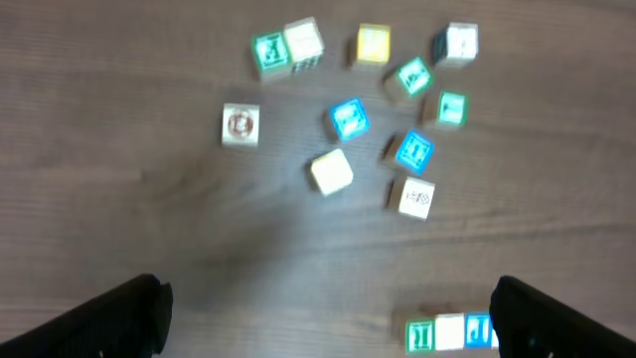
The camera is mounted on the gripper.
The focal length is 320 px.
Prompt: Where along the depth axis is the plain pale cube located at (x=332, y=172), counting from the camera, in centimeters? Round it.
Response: 29

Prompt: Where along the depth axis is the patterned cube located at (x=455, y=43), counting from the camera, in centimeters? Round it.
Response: 31

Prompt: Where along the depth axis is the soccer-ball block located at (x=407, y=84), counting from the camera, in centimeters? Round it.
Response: 30

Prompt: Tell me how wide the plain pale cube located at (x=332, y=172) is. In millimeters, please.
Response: 33

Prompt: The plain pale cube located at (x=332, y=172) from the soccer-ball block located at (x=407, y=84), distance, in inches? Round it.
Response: 4

